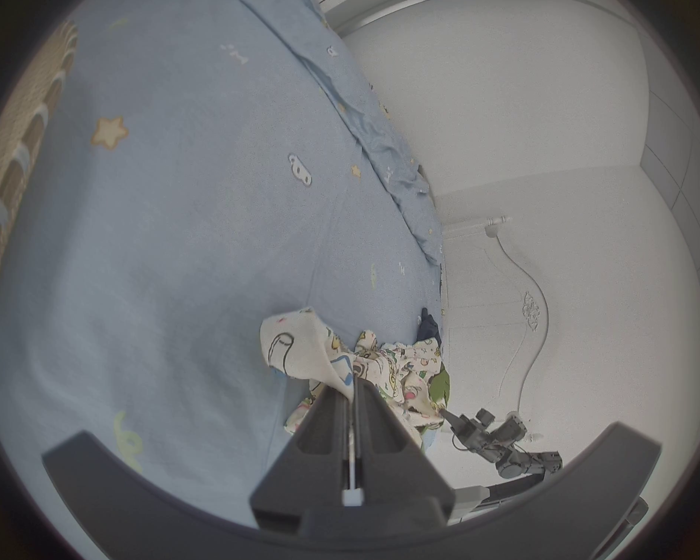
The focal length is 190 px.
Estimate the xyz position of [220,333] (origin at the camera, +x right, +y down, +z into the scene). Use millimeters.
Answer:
(-112, 46, 145)

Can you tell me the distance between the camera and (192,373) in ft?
0.387

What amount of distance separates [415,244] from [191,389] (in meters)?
0.788

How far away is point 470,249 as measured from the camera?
1.218 metres

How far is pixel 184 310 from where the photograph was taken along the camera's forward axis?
0.122m

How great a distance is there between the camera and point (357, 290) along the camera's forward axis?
34.3 cm

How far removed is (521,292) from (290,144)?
1319 millimetres

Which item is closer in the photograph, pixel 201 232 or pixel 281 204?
pixel 201 232

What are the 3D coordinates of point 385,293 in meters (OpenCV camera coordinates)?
(0.082, 0.031, 0.446)

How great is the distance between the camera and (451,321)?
3.617 feet

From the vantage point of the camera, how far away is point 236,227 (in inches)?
6.67

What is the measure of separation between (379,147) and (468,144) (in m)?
1.302

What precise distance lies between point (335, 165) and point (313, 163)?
0.072 meters

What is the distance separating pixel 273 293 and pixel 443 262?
133.5 centimetres

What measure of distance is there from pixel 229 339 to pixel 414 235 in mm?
755

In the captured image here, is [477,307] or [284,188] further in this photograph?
[477,307]

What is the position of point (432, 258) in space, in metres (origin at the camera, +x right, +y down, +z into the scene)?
(0.413, -0.107, 0.920)

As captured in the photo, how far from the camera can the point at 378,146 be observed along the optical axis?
0.469 m

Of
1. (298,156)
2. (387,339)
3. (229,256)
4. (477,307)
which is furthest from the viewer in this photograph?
(477,307)

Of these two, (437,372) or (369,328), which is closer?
(369,328)

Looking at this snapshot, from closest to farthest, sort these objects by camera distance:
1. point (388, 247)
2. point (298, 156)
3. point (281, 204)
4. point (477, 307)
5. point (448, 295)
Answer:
point (281, 204) < point (298, 156) < point (388, 247) < point (477, 307) < point (448, 295)

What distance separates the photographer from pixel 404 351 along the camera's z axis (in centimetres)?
49.3

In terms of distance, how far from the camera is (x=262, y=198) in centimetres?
19.8
